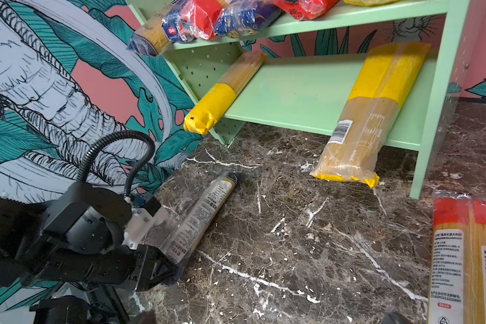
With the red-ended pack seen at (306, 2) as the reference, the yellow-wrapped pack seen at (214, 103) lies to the left in the picture.
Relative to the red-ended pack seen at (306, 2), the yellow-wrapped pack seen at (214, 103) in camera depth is farther.
